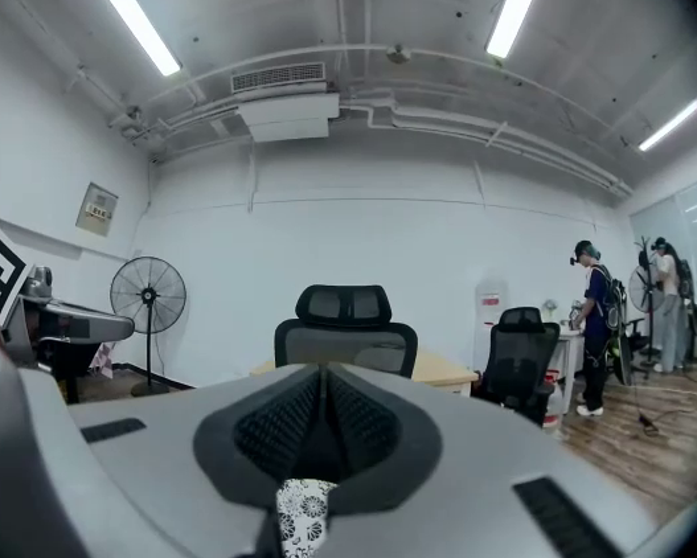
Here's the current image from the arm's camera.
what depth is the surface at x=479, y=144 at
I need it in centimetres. ~194 centimetres
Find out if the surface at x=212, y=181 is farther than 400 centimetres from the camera no
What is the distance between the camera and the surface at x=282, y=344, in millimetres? ~711 millimetres
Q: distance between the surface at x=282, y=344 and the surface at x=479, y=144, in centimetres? ~289 centimetres
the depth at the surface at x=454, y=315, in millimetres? ~1669 millimetres
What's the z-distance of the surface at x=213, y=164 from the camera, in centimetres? ~192 centimetres
